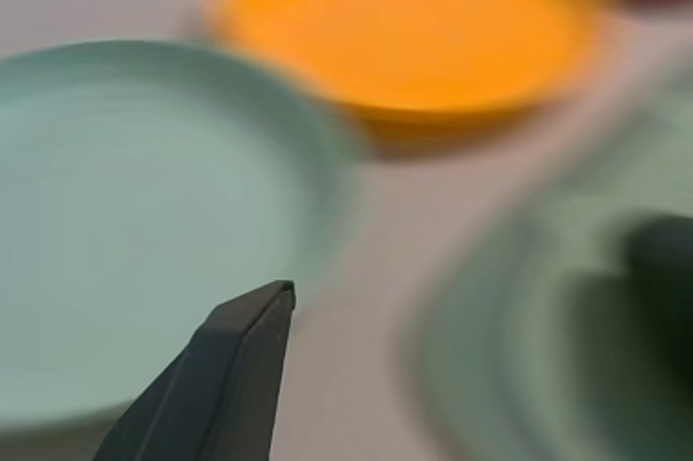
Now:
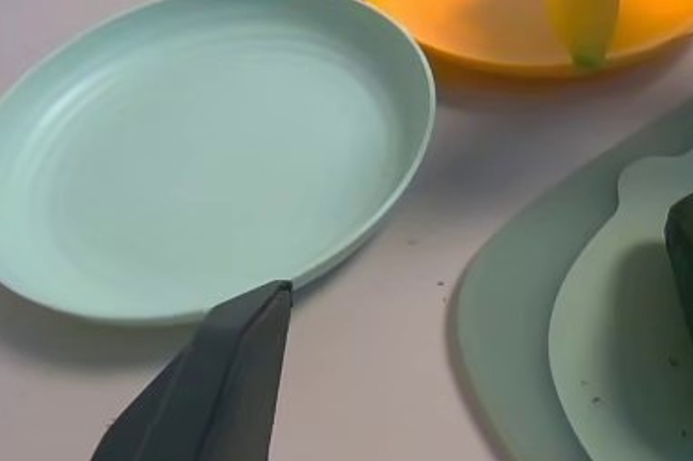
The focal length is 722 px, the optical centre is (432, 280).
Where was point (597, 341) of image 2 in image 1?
[560, 371]
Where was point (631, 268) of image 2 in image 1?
[579, 297]
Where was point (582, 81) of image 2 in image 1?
[475, 128]
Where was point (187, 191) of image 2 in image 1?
[65, 266]
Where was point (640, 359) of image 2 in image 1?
[607, 383]
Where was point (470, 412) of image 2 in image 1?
out of view
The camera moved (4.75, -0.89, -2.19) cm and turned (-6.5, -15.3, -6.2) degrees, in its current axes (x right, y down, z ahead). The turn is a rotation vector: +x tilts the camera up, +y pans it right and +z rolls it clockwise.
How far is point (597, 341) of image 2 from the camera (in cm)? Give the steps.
Same point in image 1: (560, 371)
Lens distortion: small
Corrected for the turn = (560, 371) rotated by (6.5, 15.3, 6.2) degrees = (764, 318)
Disparity in x = 764 − 597 = 167 px
Pixels from centre = 764 − 432 = 332 px
Depth = (focal length × move right − pixels from centre × move ahead) ÷ disparity = (722 × 4.75 − 332 × (-2.19)) ÷ 167 = (3429.5 − (-727.08)) ÷ 167 = 4156.58 ÷ 167 = 24.9 cm
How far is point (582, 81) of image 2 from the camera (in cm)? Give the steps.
Same point in image 1: (475, 128)
Lens distortion: small
Corrected for the turn = (475, 128) rotated by (6.5, 15.3, 6.2) degrees = (704, 45)
Disparity in x = 704 − 582 = 122 px
Pixels from centre = 704 − 432 = 272 px
Depth = (focal length × move right − pixels from centre × move ahead) ÷ disparity = (722 × 4.75 − 272 × (-2.19)) ÷ 122 = (3429.5 − (-595.68)) ÷ 122 = 4025.18 ÷ 122 = 33.0 cm
